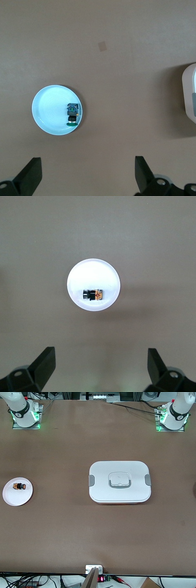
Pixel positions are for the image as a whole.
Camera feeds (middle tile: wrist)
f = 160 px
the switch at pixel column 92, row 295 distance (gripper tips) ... 39 cm.
